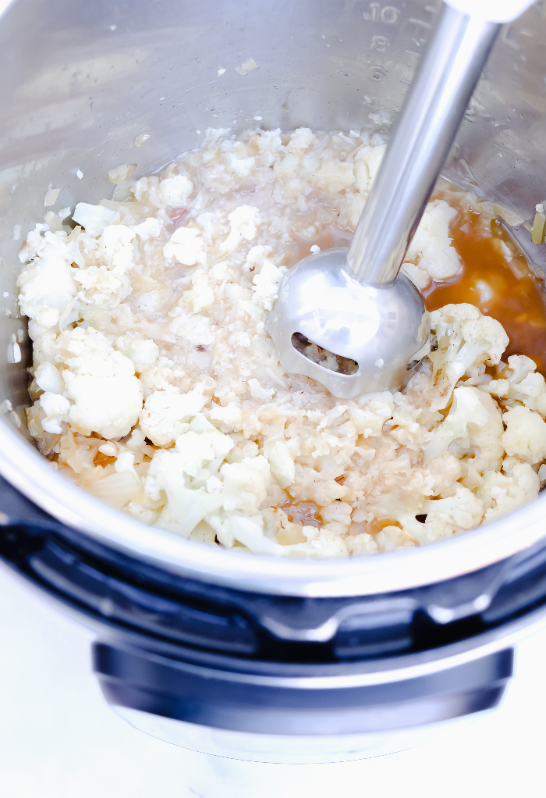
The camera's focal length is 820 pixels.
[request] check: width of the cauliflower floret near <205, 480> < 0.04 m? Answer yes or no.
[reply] No
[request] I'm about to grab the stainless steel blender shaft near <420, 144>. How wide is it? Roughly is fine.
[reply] Approximately 0.02 m
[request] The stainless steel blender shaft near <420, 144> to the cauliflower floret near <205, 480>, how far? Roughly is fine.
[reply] Approximately 0.16 m
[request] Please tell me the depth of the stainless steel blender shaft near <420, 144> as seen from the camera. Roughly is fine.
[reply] Approximately 0.31 m
